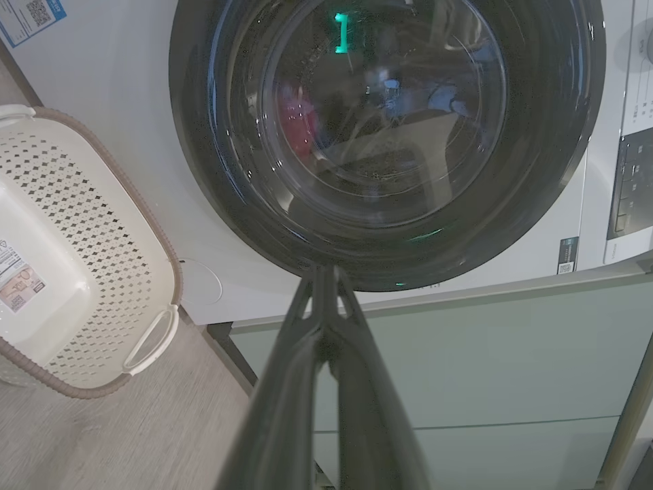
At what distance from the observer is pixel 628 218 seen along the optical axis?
1.461 feet

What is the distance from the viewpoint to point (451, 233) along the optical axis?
45.8cm

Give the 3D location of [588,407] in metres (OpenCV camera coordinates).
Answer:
(0.546, 0.340, 0.672)

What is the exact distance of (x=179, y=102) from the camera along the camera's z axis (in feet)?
1.291

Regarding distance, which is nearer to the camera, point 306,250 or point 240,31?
point 240,31

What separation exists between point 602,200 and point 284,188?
1.429 feet

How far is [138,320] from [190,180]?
0.212 metres

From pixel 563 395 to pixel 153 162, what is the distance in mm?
868

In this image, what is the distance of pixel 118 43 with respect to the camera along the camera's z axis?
0.398 meters

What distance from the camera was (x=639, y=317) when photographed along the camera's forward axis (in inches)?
20.66

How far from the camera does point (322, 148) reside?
461 millimetres

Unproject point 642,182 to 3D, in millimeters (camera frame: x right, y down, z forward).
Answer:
(418, -82, 415)

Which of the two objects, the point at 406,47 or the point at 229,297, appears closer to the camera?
the point at 406,47

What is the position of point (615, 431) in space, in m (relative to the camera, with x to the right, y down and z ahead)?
(0.665, 0.431, 0.733)

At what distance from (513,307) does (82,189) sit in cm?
66.8

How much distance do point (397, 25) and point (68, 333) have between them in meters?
0.583

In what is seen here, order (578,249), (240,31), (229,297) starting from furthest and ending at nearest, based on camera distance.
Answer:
(229,297)
(578,249)
(240,31)

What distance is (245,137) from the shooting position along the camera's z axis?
0.427 metres

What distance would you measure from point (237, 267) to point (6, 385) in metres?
0.325

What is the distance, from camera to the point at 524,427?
747mm

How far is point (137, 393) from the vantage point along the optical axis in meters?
0.573

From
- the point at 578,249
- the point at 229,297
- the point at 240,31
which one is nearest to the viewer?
the point at 240,31

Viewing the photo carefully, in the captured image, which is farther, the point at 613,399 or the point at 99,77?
the point at 613,399
